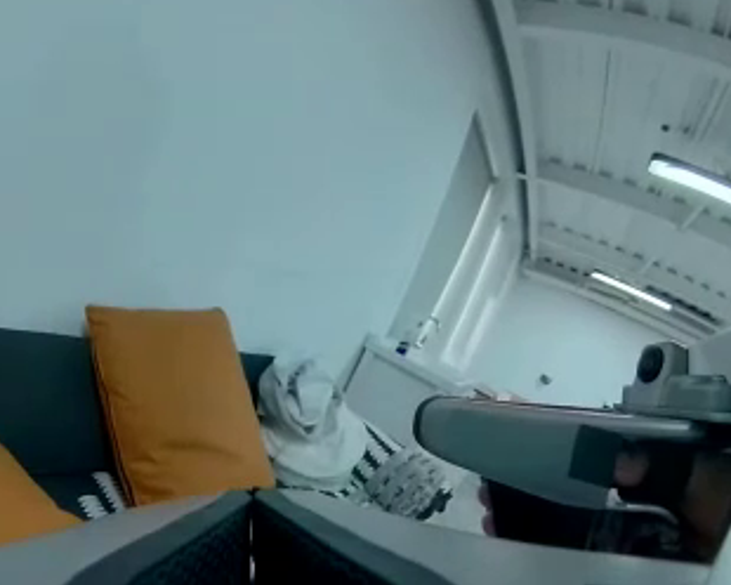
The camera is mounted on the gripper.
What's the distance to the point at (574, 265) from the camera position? 573.4 cm
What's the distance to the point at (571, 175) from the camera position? 334.5 cm
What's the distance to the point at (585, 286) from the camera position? 568.2 cm
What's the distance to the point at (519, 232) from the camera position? 500.1 cm
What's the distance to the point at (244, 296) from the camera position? 101.9 cm
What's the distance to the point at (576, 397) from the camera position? 562.0 cm
